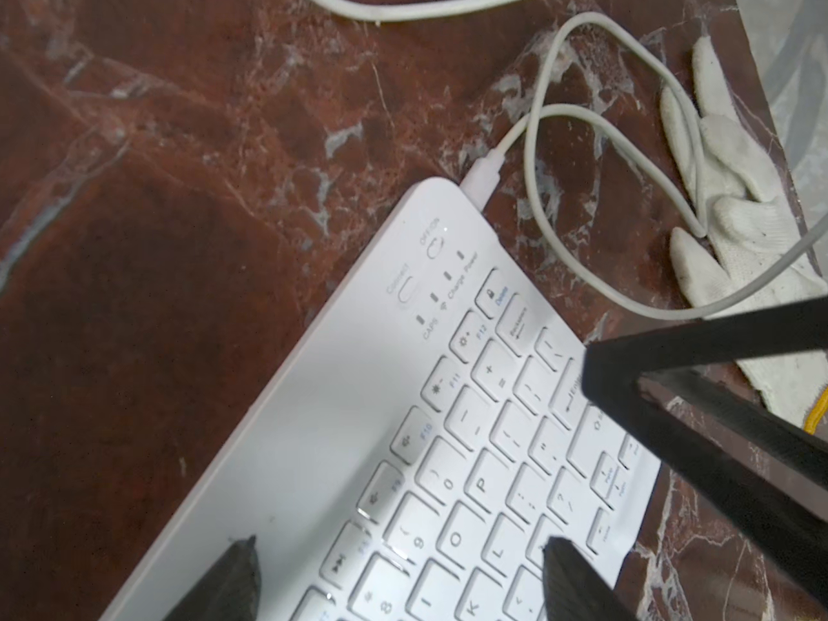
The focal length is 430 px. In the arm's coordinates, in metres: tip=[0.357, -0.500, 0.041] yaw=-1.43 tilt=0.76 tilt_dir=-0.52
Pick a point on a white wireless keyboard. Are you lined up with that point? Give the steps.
White wireless keyboard: at (421, 448)
Going straight down, the gripper lands at: (353, 526)
Gap right in the image ≈ 0.021 m
Gap up in the image ≈ 0.017 m
Image right, in the arm's axes = (cos(yaw), sin(yaw)) = (cos(-1.43), sin(-1.43)) = (0.140, -0.990)
Image up, in the arm's axes = (-sin(yaw), cos(yaw)) = (0.990, 0.140)
Move = gap right × image right + gap up × image up = 0.021 × (0.140, -0.990) + 0.017 × (0.990, 0.140) = (0.020, -0.018) m
Target = tip + move = (0.357, -0.500) + (0.020, -0.018) = (0.377, -0.518) m
Length of the move = √(0.020² + (-0.018)²) = 0.027 m
Lined up (within 0.02 m)? 0.027 ≥ 0.02, so no
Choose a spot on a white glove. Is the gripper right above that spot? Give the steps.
White glove: at (752, 224)
Going straight down, the gripper lands at: (353, 526)
Gap right in the image ≈ 0.215 m
Gap up in the image ≈ 0.106 m
Image right, in the arm's axes = (cos(yaw), sin(yaw)) = (cos(-1.43), sin(-1.43)) = (0.140, -0.990)
Image up, in the arm's axes = (-sin(yaw), cos(yaw)) = (0.990, 0.140)
Move = gap right × image right + gap up × image up = 0.215 × (0.140, -0.990) + 0.106 × (0.990, 0.140) = (0.135, -0.198) m
Target = tip + move = (0.357, -0.500) + (0.135, -0.198) = (0.492, -0.698) m
Length of the move = √(0.135² + (-0.198)²) = 0.240 m
Lined up (within 0.02 m)? 0.240 ≥ 0.02, so no
